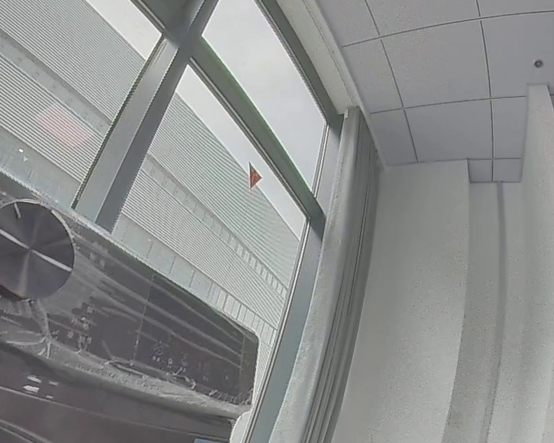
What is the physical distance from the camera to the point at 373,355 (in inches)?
95.18

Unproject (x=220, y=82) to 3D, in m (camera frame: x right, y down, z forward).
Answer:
(-0.225, -0.626, 1.618)

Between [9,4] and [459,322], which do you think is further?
[459,322]

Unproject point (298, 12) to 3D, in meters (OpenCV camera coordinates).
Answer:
(0.190, -1.265, 2.170)

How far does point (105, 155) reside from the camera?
3.497 feet

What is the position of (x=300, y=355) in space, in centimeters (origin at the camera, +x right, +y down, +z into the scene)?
(15.3, 72.4, 196.6)

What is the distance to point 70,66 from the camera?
101.2 centimetres

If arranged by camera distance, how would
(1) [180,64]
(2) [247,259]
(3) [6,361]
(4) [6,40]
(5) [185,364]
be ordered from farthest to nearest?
1. (2) [247,259]
2. (1) [180,64]
3. (4) [6,40]
4. (5) [185,364]
5. (3) [6,361]

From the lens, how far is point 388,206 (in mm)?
2997

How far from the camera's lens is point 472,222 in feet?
9.356

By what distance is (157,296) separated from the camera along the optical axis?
278 mm

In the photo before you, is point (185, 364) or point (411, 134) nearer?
point (185, 364)

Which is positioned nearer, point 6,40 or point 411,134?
point 6,40

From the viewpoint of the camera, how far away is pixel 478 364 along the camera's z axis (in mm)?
2311

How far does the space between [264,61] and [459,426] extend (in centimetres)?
250.4

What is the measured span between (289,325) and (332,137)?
1.407m

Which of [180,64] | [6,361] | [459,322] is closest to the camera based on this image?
[6,361]

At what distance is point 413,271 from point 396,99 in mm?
1193

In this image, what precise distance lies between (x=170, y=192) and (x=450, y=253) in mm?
2115

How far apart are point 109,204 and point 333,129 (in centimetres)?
213.4

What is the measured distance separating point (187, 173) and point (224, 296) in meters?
0.593

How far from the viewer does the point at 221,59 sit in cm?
167.0

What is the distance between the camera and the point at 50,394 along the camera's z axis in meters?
0.185
